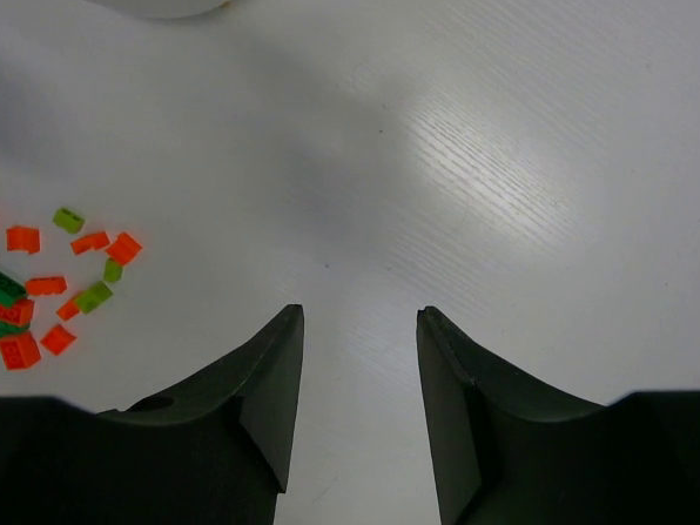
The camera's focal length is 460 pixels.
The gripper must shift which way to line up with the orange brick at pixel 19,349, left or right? left
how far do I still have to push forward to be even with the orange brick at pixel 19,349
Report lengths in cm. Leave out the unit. 7.9
